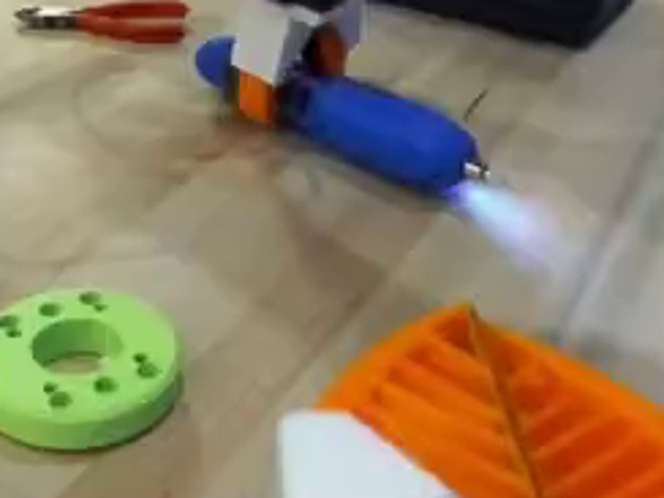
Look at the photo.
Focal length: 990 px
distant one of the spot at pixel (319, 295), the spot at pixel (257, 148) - The spot at pixel (257, 148).
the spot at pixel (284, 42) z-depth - 57.9 centimetres.
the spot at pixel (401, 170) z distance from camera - 58.0 centimetres.
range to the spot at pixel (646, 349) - 48.1 centimetres.
